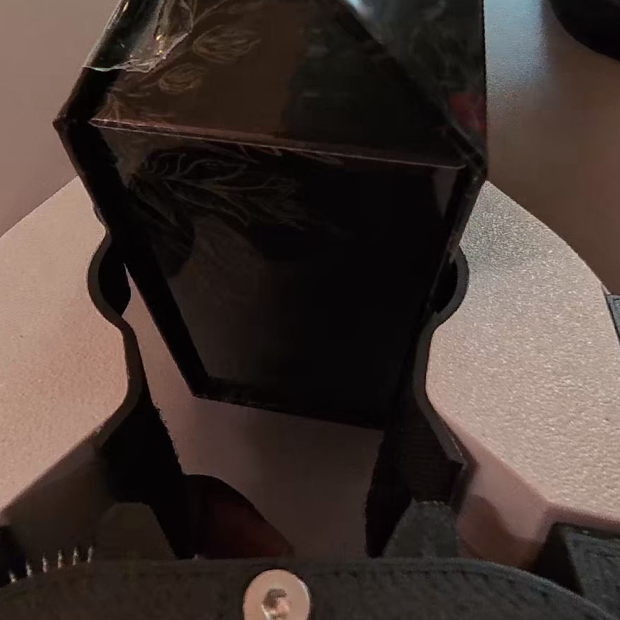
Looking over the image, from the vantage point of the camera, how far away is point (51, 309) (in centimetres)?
8.6

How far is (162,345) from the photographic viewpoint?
0.180 meters

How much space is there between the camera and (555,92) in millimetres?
229

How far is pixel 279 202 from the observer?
0.084m

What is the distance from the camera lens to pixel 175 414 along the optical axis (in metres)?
0.170

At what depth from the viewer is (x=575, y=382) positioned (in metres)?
0.079

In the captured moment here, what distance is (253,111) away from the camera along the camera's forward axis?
0.075 metres

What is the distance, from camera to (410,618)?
0.054 m
